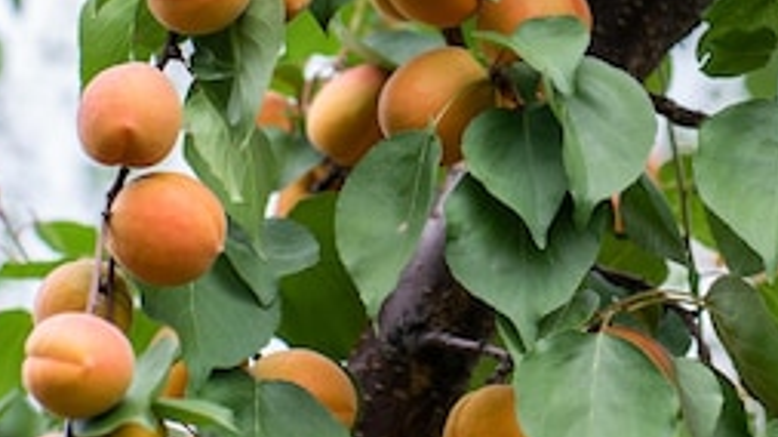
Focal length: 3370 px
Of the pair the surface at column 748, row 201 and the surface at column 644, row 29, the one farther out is the surface at column 644, row 29.
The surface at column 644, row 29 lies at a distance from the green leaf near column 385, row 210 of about two hundred thirty-nine millimetres.
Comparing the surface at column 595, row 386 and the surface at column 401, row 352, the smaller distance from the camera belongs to the surface at column 595, row 386.
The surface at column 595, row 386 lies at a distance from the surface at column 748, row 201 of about ninety-six millimetres.
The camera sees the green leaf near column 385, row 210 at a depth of one thousand one hundred ninety-seven millimetres.
